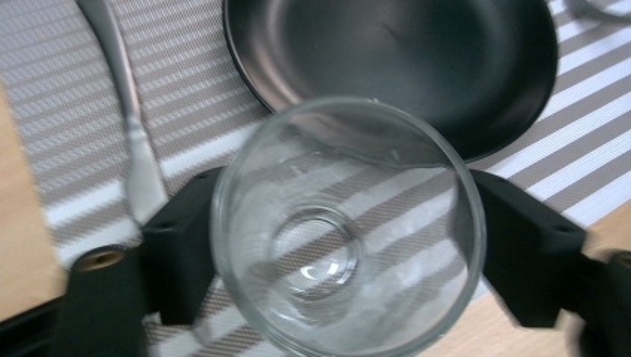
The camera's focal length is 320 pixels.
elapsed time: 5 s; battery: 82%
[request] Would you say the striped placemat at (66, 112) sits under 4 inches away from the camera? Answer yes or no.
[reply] no
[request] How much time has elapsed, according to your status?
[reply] 5 s
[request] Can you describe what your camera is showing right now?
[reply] A clear glass is between the black gripper jaws, above a striped placemat with a black bowl and a metal utensil on it.
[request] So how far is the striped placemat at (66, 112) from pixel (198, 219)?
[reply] approx. 6.8 inches
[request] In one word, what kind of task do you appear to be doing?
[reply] Grasping
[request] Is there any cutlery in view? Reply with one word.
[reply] Yes
